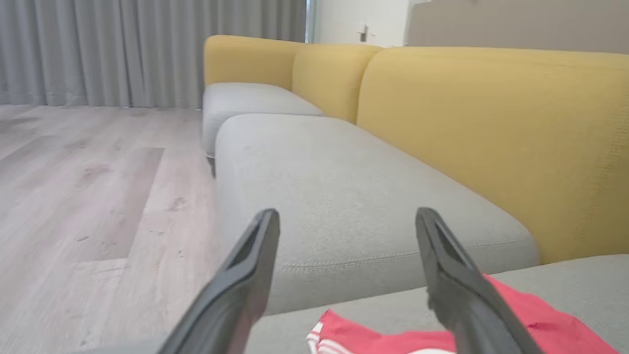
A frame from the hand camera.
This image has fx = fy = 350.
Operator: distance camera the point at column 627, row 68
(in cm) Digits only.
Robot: 57.0
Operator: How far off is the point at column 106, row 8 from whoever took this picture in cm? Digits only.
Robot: 292.3
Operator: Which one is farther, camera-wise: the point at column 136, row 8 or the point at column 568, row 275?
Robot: point at column 136, row 8
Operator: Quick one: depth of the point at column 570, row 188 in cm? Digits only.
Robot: 62.0
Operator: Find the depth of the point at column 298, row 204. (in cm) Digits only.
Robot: 62.5
